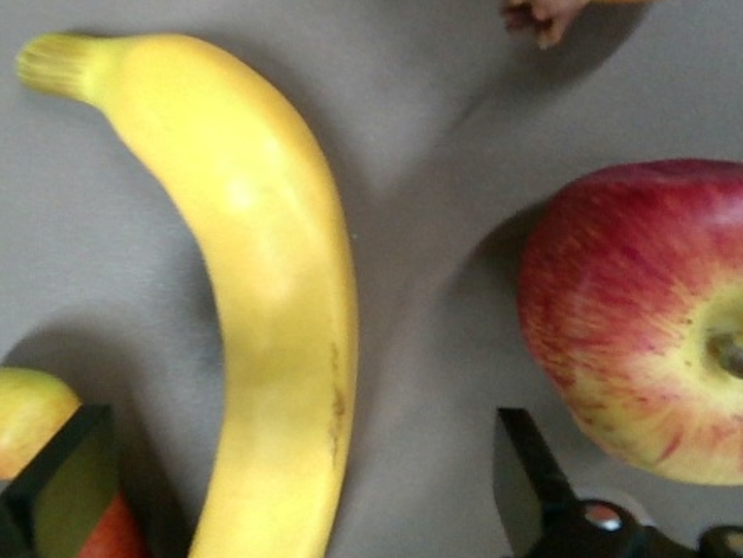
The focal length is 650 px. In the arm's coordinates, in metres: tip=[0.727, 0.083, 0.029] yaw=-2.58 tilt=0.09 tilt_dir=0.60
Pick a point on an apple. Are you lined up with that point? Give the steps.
Apple: at (700, 291)
Where the gripper would land: (304, 443)
Offset right in the image: about 0.081 m
Offset up in the image: about 0.047 m
Image right, in the arm's axes = (cos(yaw), sin(yaw)) = (cos(-2.58), sin(-2.58)) = (-0.846, -0.533)
Image up, in the arm's axes = (-sin(yaw), cos(yaw)) = (0.533, -0.846)
Move = offset right * image right + offset up * image up = 0.081 * (-0.846, -0.533) + 0.047 * (0.533, -0.846) = (-0.043, -0.083) m
Target = tip + move = (0.727, 0.083) + (-0.043, -0.083) = (0.684, 0.000) m
Length of the move = sqrt((-0.043)^2 + (-0.083)^2) = 0.093 m
Lined up (within 0.02 m)? 0.093 >= 0.02, so no
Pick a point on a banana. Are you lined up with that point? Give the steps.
Banana: at (217, 135)
Where the gripper would land: (304, 443)
Offset right in the image: about -0.018 m
Offset up in the image: about 0.077 m
Image right, in the arm's axes = (cos(yaw), sin(yaw)) = (cos(-2.58), sin(-2.58)) = (-0.846, -0.533)
Image up, in the arm's axes = (-sin(yaw), cos(yaw)) = (0.533, -0.846)
Move = offset right * image right + offset up * image up = -0.018 * (-0.846, -0.533) + 0.077 * (0.533, -0.846) = (0.056, -0.056) m
Target = tip + move = (0.727, 0.083) + (0.056, -0.056) = (0.783, 0.027) m
Length of the move = sqrt(0.056^2 + (-0.056)^2) = 0.079 m
Lined up (within 0.02 m)? 0.079 >= 0.02, so no
